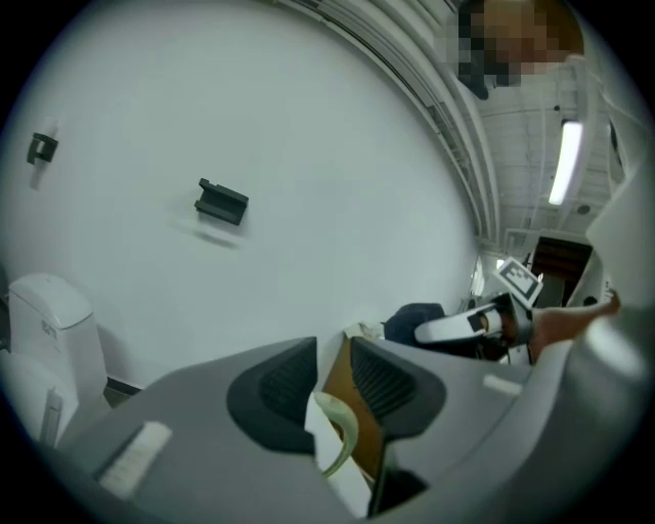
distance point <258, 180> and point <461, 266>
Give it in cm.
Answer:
268.1
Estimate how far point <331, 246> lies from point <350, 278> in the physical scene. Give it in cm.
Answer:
22.5
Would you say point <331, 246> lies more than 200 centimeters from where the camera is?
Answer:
No
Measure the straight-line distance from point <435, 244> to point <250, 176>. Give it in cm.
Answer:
156.0
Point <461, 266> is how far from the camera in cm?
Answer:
192.3
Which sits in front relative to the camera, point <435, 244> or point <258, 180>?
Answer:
point <258, 180>
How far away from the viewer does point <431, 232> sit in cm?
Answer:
124.4
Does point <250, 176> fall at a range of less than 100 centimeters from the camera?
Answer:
Yes
